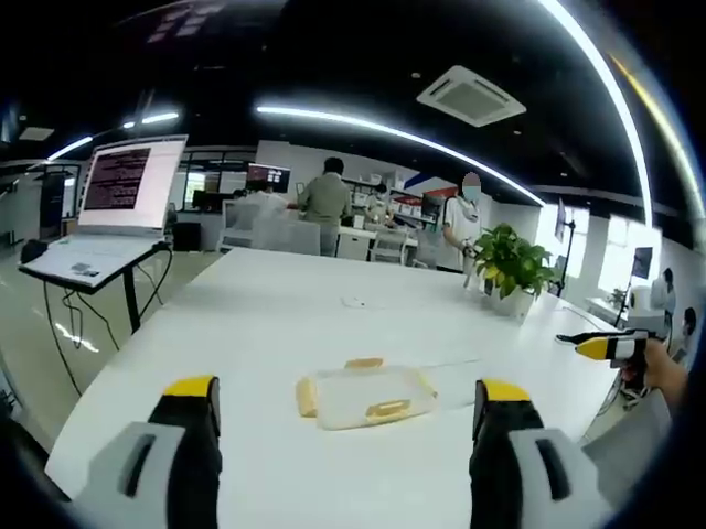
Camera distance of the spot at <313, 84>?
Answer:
Close to 99.3 inches.
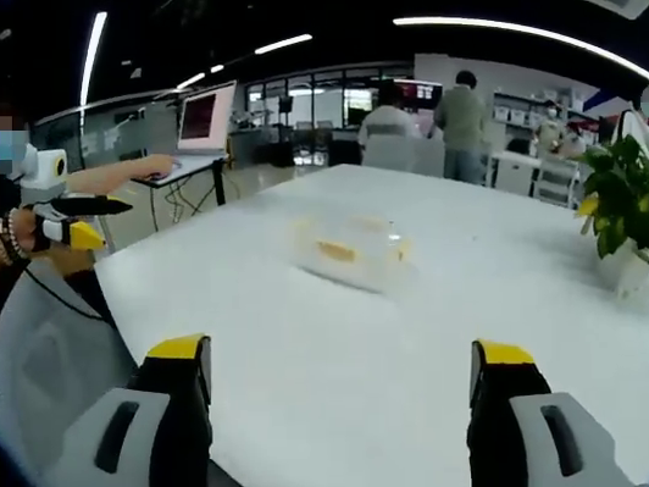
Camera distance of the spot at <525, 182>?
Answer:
Close to 84.2 inches.
